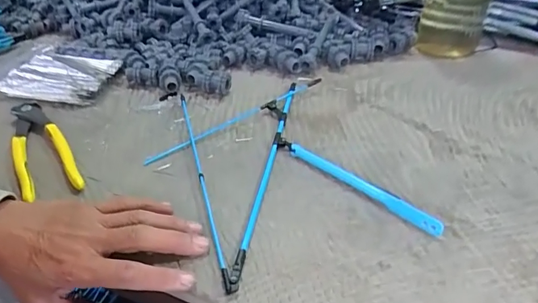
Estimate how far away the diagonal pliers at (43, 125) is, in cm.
42.4
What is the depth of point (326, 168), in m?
0.380
